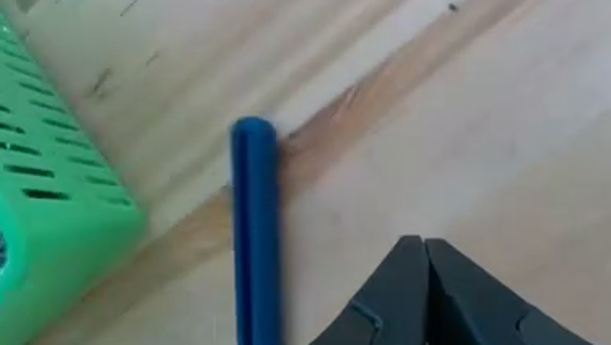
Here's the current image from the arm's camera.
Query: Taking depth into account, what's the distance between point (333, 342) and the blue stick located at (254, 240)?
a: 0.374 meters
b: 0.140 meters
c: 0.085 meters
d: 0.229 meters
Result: c
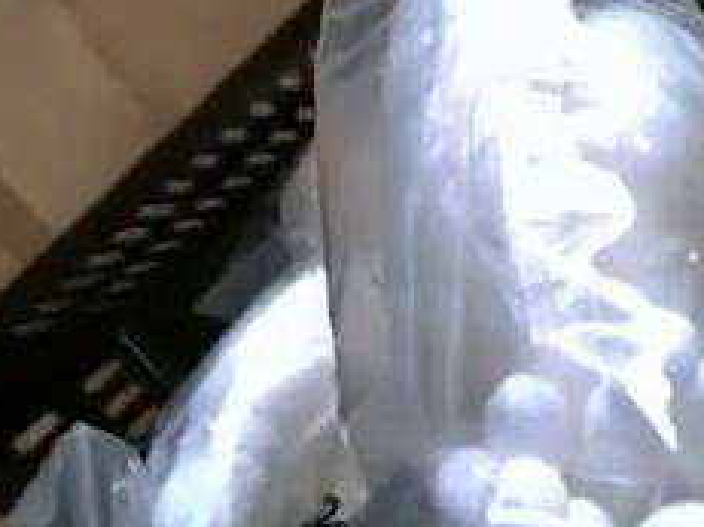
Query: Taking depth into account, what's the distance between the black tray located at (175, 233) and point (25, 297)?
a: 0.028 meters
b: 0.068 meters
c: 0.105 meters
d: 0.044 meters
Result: a
